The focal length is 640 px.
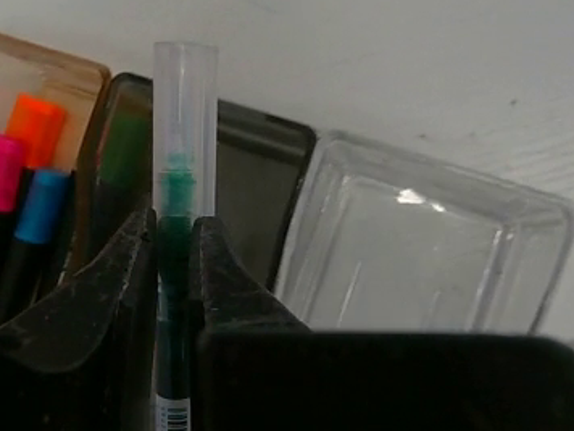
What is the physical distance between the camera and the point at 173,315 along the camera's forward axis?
15.0cm

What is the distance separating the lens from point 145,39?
11.58 inches

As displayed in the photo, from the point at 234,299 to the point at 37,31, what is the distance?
264mm

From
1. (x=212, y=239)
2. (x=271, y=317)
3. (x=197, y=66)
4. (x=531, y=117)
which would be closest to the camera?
(x=271, y=317)

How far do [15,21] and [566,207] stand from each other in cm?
27.1

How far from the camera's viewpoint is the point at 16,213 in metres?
0.276

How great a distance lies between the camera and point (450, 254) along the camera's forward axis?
26.7 centimetres

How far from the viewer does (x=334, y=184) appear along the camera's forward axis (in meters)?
0.274

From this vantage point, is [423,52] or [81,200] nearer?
[81,200]

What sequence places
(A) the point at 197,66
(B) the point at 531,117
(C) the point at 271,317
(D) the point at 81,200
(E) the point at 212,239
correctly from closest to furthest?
(C) the point at 271,317 < (E) the point at 212,239 < (A) the point at 197,66 < (D) the point at 81,200 < (B) the point at 531,117

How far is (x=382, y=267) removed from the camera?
0.271 meters

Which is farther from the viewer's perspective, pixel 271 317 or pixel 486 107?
pixel 486 107

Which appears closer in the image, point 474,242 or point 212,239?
point 212,239

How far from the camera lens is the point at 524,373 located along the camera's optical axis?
0.036 meters

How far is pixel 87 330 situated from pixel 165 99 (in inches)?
3.08

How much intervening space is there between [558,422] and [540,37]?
0.848 feet

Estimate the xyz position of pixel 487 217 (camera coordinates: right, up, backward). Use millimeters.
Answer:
(79, 0, -265)

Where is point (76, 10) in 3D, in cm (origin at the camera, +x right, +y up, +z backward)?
(-10.6, 10.3, -30.2)

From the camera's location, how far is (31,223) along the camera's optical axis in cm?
27.1

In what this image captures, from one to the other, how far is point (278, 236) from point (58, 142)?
116mm

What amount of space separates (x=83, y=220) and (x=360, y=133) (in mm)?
122

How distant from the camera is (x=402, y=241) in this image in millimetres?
270

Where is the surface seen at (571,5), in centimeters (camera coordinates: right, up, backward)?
(11.3, 8.4, -26.2)
